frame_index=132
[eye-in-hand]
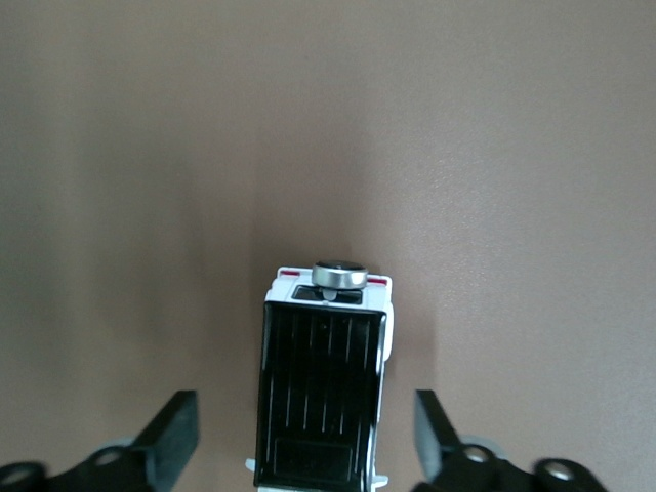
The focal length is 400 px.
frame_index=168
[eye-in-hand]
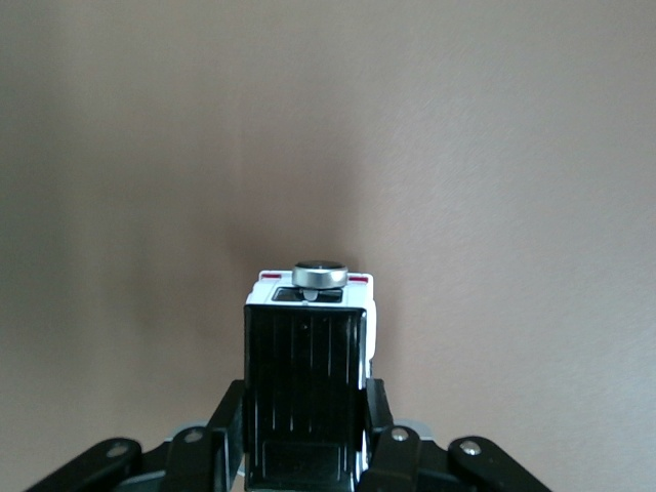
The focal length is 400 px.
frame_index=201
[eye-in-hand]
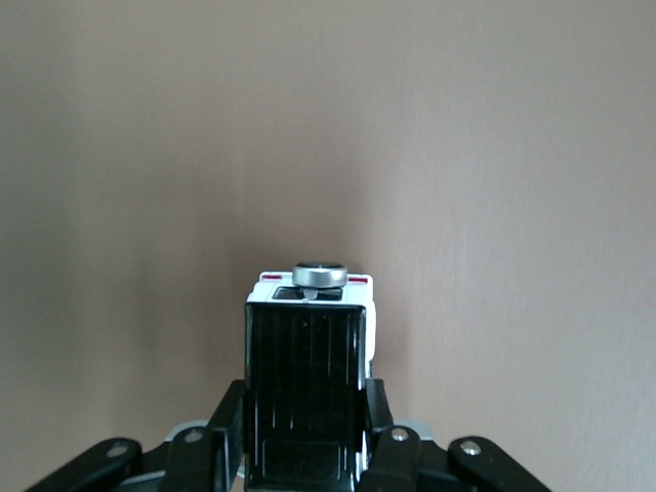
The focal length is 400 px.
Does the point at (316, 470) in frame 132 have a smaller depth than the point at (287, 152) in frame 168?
yep
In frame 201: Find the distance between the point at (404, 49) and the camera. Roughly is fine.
approximately 0.17 metres
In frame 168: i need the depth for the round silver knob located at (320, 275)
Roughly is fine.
approximately 0.14 metres
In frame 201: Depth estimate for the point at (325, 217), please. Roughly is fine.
approximately 0.18 metres
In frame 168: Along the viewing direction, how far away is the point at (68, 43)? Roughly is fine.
approximately 0.18 metres
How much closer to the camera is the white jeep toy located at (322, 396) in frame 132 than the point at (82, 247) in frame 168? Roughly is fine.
0.06 metres
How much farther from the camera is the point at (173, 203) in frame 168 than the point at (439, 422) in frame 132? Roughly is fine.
0.07 metres
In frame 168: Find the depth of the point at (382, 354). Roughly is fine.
approximately 0.20 metres
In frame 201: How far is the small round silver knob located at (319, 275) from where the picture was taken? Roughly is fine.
approximately 0.14 metres
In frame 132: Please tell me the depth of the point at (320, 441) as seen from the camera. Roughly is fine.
approximately 0.13 metres
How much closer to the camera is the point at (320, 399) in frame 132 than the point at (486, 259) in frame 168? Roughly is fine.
0.05 metres
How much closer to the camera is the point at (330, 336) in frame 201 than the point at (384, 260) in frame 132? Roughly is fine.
0.05 metres
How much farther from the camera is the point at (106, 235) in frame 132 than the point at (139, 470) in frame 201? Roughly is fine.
0.08 metres
